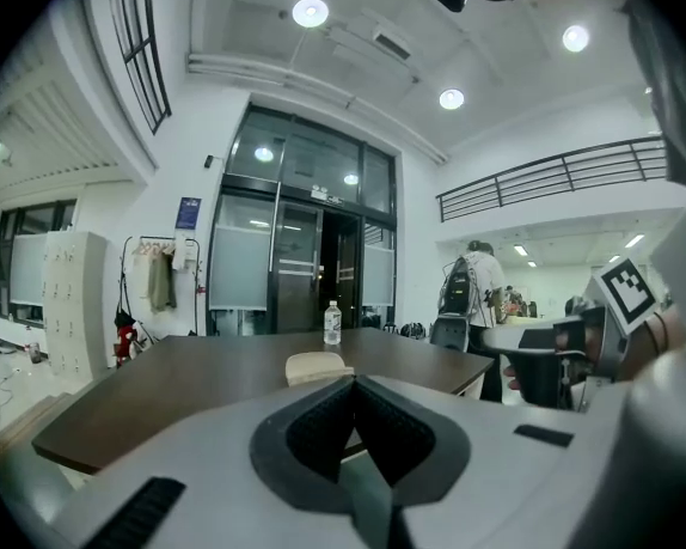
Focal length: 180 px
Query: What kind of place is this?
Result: It is a large indoor room with white walls, a high ceiling and a tall glass entrance.
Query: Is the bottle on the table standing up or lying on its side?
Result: Standing upright
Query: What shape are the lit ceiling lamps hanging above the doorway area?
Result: Round
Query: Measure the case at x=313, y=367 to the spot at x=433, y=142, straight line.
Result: 5.6 meters
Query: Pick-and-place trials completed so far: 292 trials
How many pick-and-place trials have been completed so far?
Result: So far, 292 trials have been completed.
